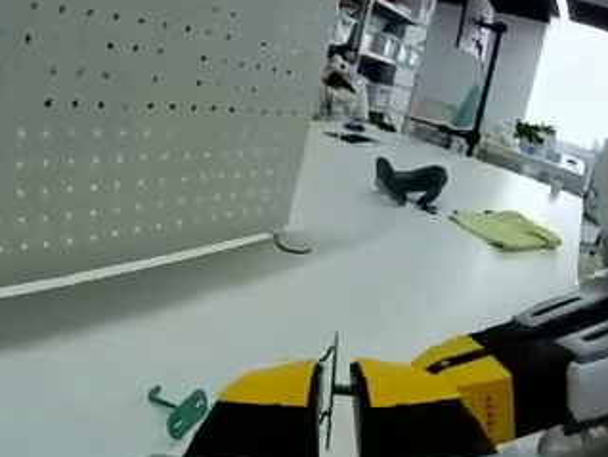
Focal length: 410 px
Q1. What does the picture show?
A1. A black and yellow gripper holds a small thin object over a white table, with a pegboard, a green hook, a cloth and a dark curved object nearby.

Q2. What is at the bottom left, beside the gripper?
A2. It is a small green hook with a flat plate.

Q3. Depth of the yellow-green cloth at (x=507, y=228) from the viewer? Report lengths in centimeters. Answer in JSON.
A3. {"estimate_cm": 81.7}

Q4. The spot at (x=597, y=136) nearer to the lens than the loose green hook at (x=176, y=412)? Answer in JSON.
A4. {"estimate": false}

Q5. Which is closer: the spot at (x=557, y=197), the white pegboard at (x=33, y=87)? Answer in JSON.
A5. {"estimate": "white pegboard at (x=33, y=87)"}

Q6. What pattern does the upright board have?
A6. Rows of small holes

